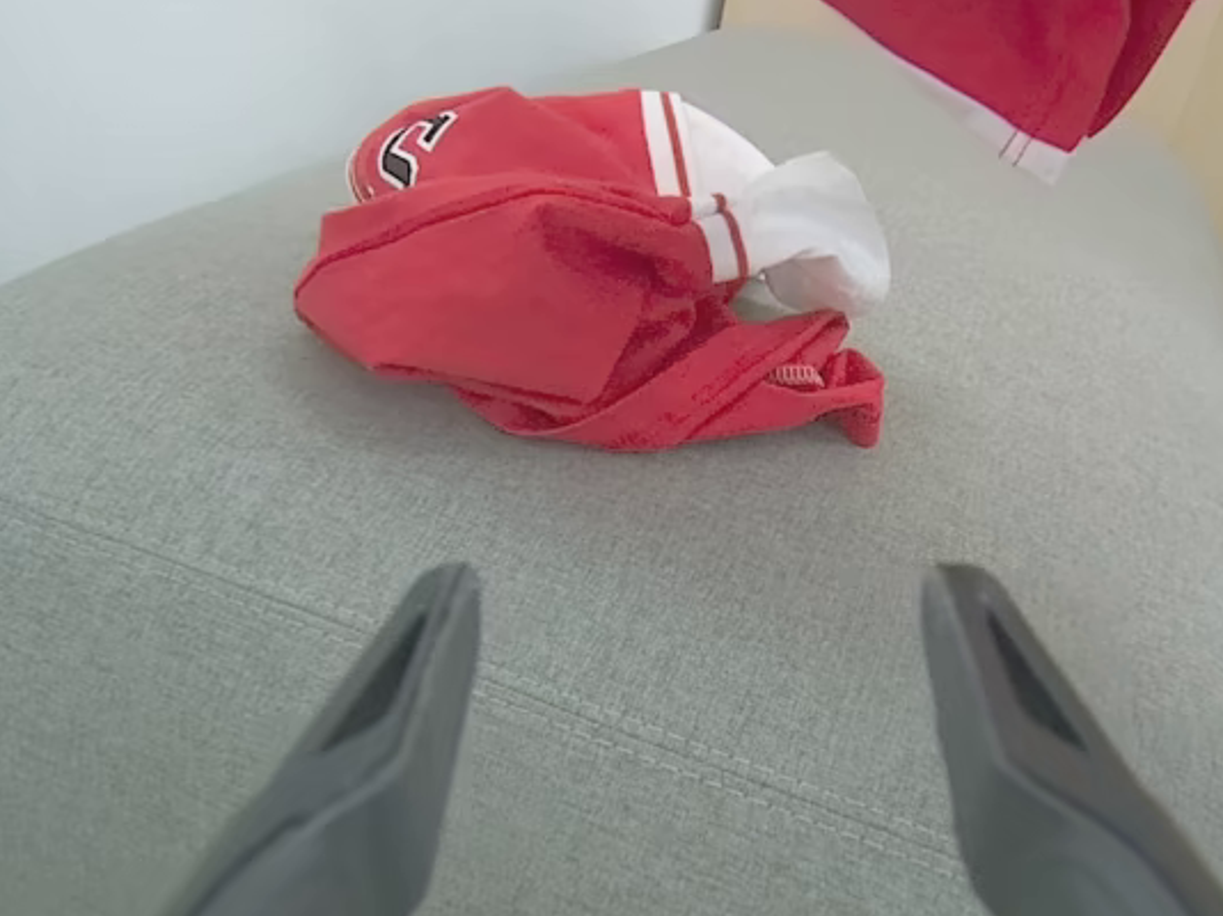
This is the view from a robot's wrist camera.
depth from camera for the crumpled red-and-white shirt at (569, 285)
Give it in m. 0.339 m.
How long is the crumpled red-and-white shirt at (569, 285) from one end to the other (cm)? 19.7 cm.
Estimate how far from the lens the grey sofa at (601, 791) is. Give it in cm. 30.7 cm.
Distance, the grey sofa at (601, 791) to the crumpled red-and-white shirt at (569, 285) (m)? 0.153 m.
